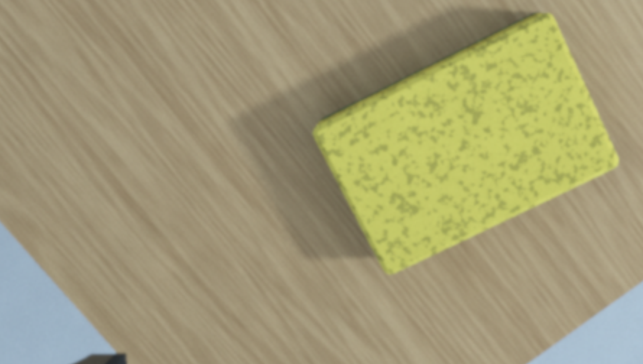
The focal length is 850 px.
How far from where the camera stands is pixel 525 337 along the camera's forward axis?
1.226ft

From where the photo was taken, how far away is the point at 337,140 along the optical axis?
0.337 meters

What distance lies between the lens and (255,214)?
0.373 meters

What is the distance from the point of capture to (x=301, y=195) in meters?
0.369

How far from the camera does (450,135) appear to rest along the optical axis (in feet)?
1.091

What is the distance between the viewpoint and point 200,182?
14.65 inches

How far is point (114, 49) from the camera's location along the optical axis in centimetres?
36.4

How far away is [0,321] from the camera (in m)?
1.174
